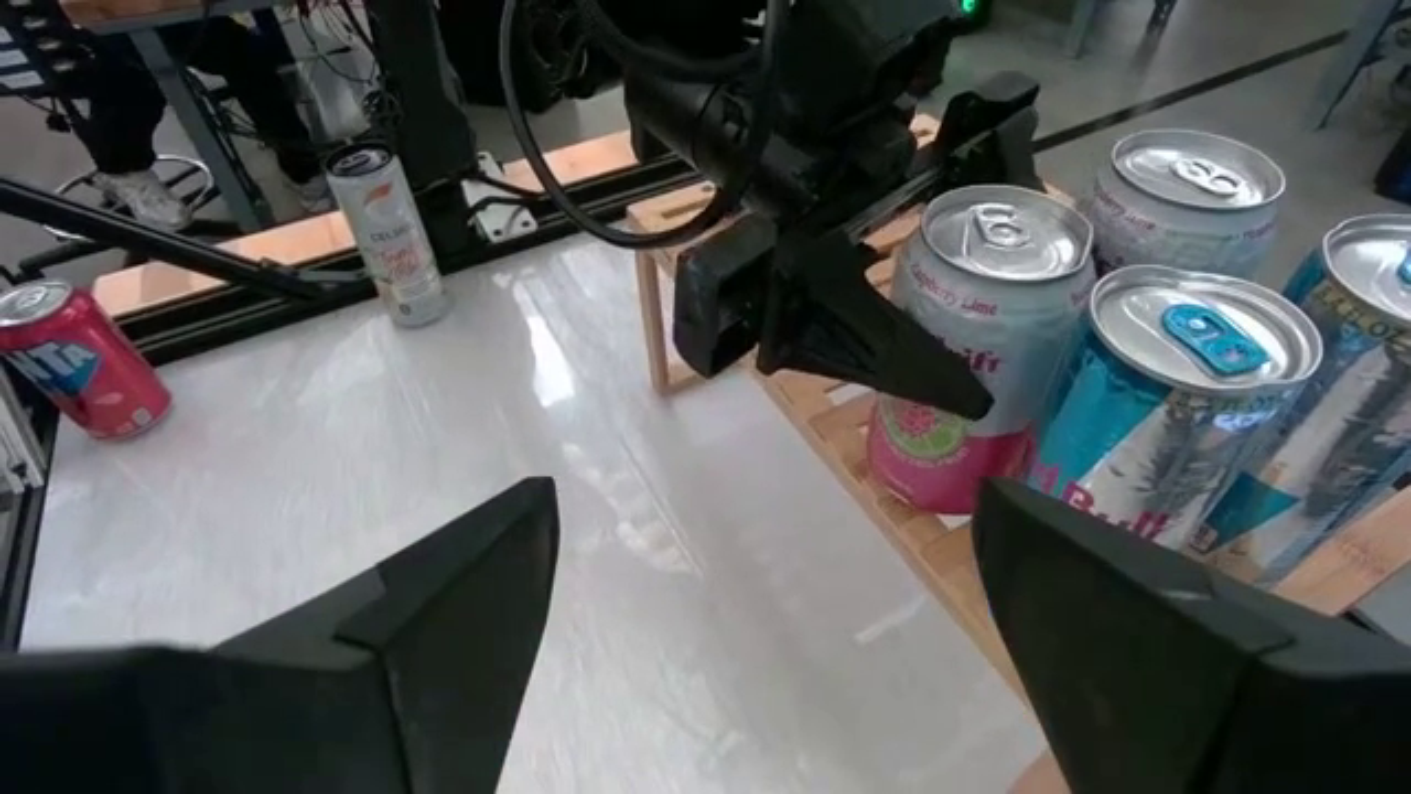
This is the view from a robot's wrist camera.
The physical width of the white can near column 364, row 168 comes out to 0.055 m.
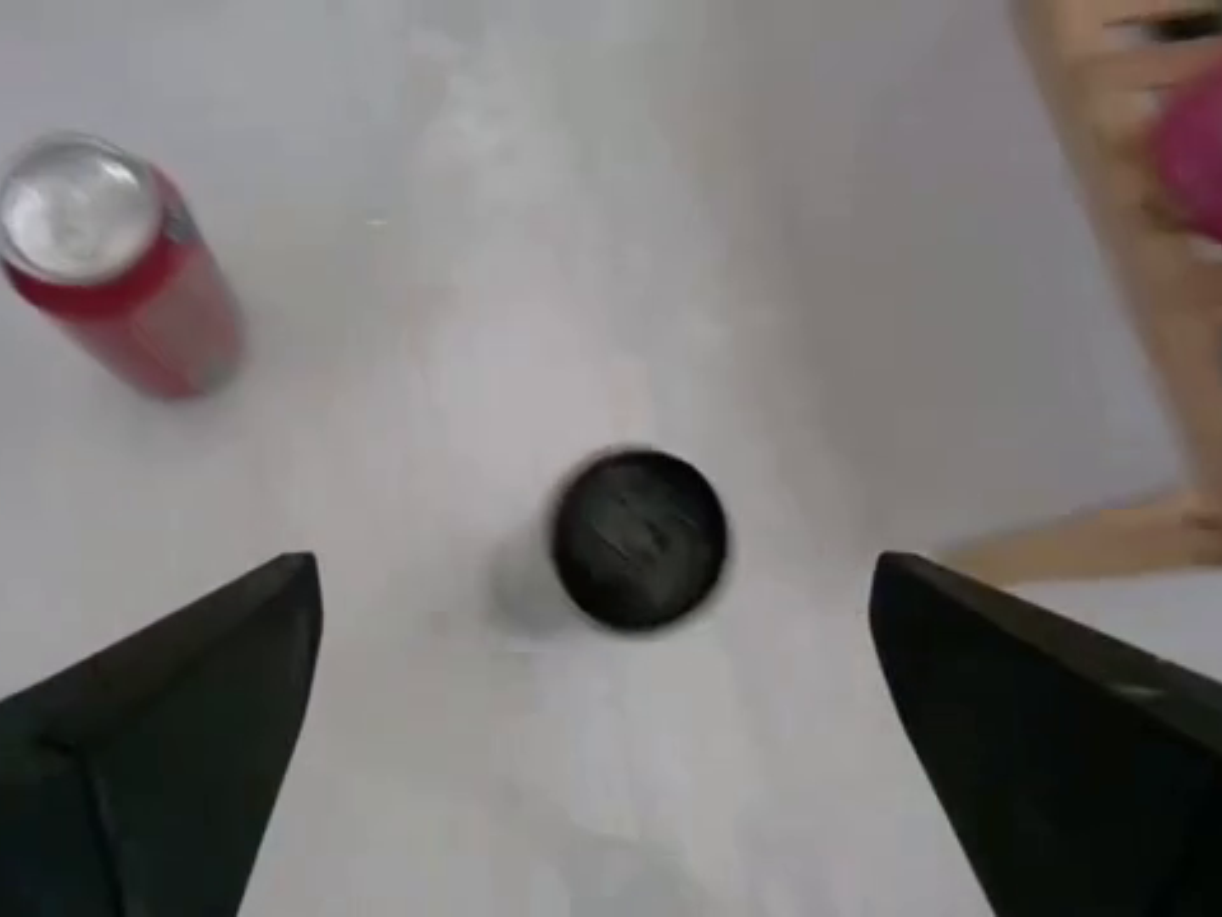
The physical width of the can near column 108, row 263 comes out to 0.062 m.
